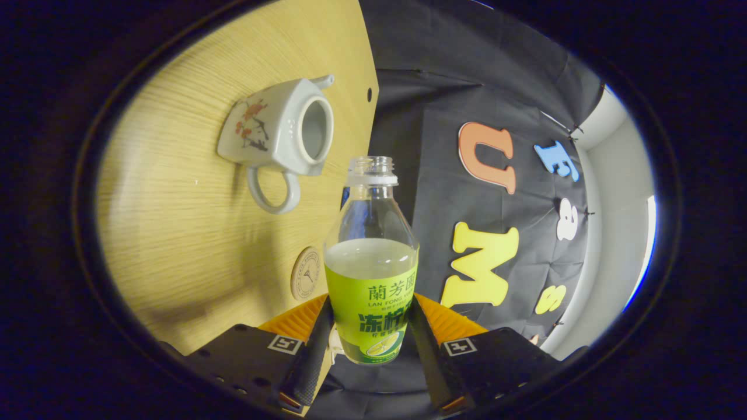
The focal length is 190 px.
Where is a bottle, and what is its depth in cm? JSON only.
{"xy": [372, 247], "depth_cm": 10.6}
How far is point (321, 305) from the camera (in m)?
0.123
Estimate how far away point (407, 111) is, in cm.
56.4
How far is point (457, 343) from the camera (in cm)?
6.8
